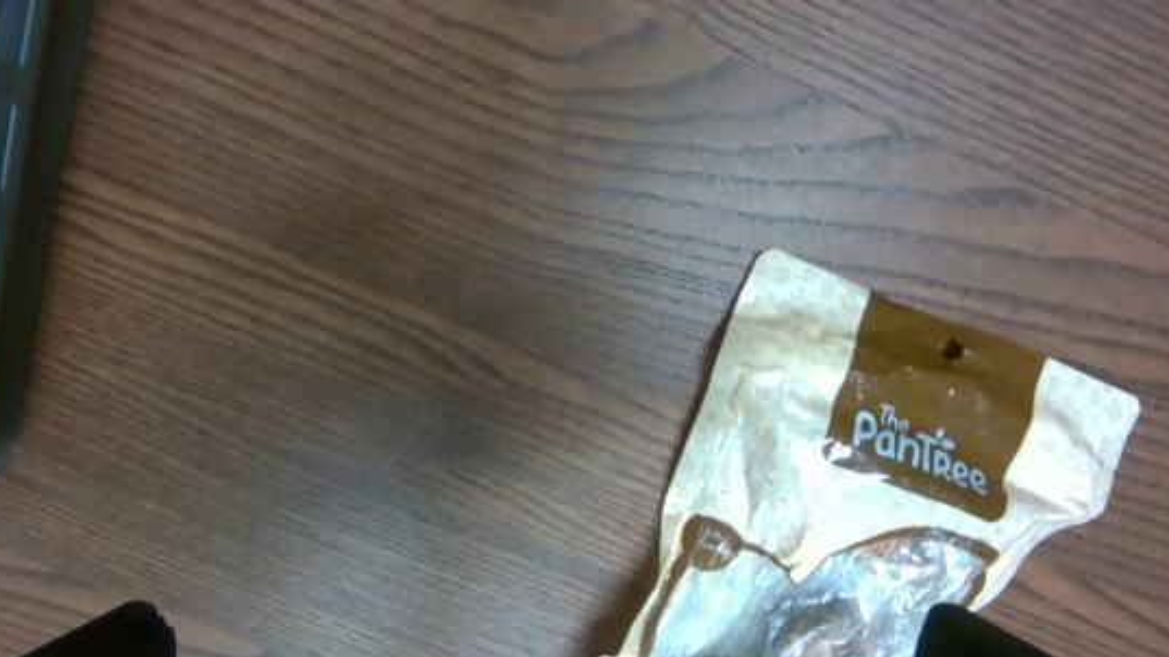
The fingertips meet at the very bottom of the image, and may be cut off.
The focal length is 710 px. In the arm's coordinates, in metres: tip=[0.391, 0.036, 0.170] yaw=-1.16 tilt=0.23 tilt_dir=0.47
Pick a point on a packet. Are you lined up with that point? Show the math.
Packet: at (904, 447)
Where the gripper would land: (536, 379)
Offset right in the image ≈ 0.130 m
Offset up in the image ≈ -0.019 m
Image right, in the arm's axes = (cos(yaw), sin(yaw)) = (cos(-1.16), sin(-1.16)) = (0.399, -0.917)
Image up, in the arm's axes = (-sin(yaw), cos(yaw)) = (0.917, 0.399)
Move = offset right * image right + offset up * image up = 0.130 * (0.399, -0.917) + (-0.019) * (0.917, 0.399) = (0.034, -0.127) m
Goal = tip + move = (0.391, 0.036) + (0.034, -0.127) = (0.425, -0.091) m
Distance to move = sqrt(0.034^2 + (-0.127)^2) = 0.131 m
Lined up (within 0.02 m)? 0.131 >= 0.02, so no
